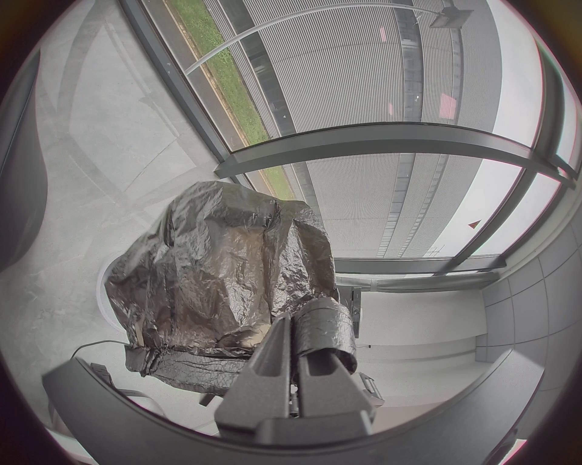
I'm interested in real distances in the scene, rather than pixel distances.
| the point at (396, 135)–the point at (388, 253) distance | 1.30 meters |
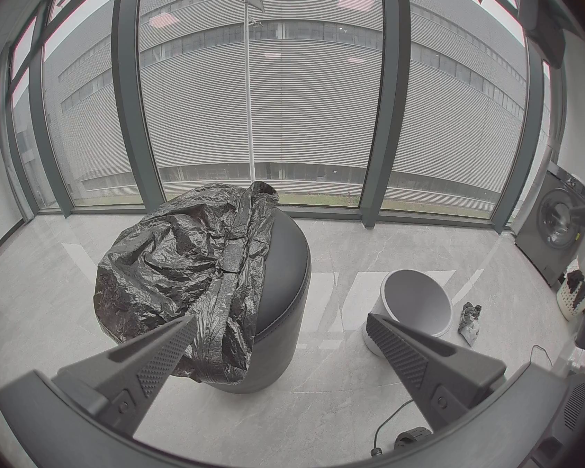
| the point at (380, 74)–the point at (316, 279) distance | 1.08 meters |
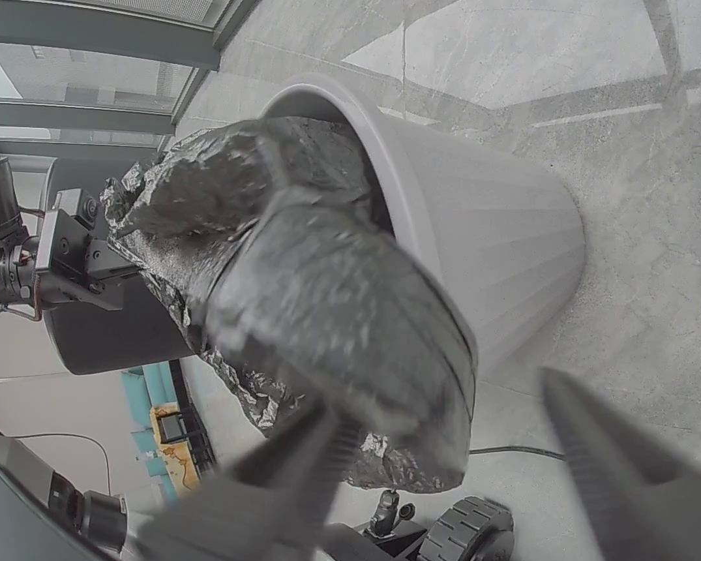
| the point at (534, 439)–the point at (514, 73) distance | 0.42 meters |
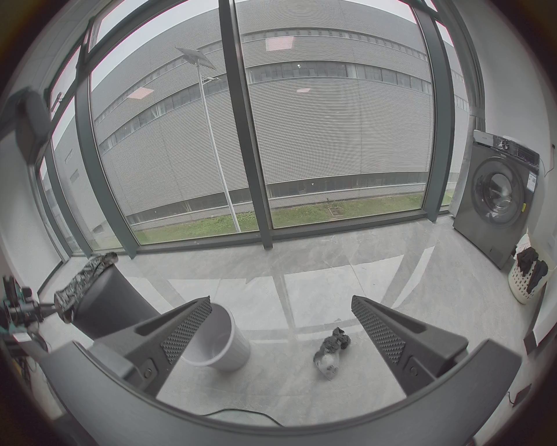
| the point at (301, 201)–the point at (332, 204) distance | 0.24 meters |
